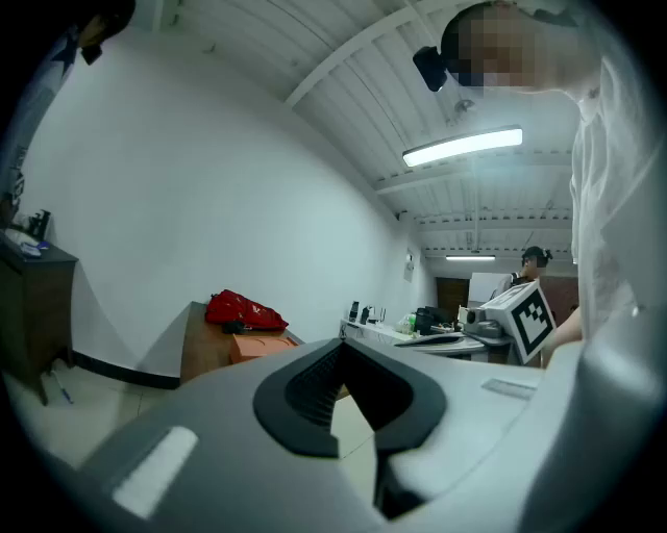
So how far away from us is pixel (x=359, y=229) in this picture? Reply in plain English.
Roughly 2.06 m.

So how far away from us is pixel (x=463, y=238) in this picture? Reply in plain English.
Roughly 3.34 m.

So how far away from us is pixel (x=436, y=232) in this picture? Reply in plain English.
Roughly 3.18 m.

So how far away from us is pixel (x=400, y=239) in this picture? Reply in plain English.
Roughly 2.85 m.

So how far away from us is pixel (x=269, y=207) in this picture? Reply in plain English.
Roughly 1.19 m.

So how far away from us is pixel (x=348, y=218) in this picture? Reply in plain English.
Roughly 1.90 m.

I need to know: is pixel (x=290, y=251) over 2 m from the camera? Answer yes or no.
no

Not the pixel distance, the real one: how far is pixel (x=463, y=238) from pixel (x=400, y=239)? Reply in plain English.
They're about 2.06 m apart.

